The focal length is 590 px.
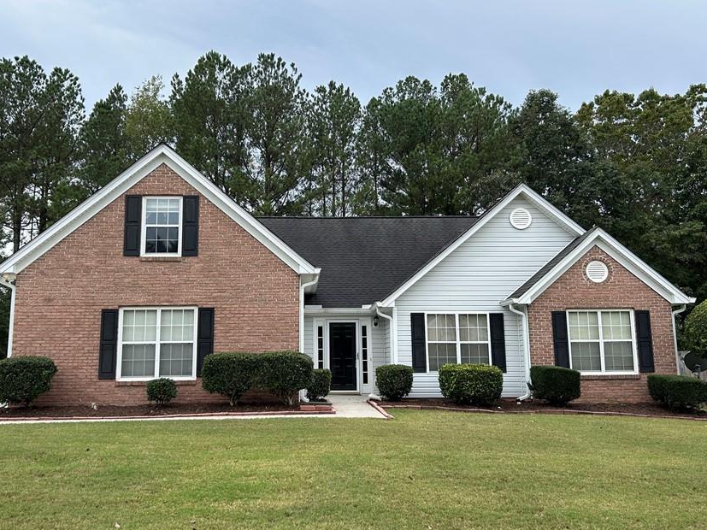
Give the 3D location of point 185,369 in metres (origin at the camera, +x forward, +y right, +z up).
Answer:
(14.06, -4.06, -2.53)

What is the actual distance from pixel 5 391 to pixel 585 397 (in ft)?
45.3

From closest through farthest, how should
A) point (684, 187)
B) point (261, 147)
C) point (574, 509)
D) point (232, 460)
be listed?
point (574, 509) → point (232, 460) → point (684, 187) → point (261, 147)

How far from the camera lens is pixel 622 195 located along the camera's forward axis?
28338mm

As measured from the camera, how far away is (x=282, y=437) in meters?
9.28

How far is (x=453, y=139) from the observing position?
33.4 metres

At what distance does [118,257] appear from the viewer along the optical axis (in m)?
14.2

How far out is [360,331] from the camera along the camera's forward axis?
1752cm

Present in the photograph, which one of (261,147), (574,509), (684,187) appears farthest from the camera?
(261,147)

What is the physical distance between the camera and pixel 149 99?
3553 centimetres

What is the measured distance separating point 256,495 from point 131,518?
126cm

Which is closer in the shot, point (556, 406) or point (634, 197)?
point (556, 406)

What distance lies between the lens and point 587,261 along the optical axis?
15.6 metres

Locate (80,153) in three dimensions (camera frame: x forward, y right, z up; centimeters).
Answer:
(3225, -1529, 626)

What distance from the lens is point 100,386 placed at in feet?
45.0

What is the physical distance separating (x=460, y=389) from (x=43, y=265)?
10.5 metres

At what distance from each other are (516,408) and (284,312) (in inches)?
239

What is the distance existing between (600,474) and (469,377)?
668 cm

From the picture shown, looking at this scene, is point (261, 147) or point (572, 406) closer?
point (572, 406)

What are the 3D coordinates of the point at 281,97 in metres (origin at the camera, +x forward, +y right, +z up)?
(32.10, -3.97, 9.27)

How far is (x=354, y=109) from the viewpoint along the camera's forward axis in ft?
113

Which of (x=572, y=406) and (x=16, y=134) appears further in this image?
(x=16, y=134)

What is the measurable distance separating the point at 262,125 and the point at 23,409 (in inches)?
860
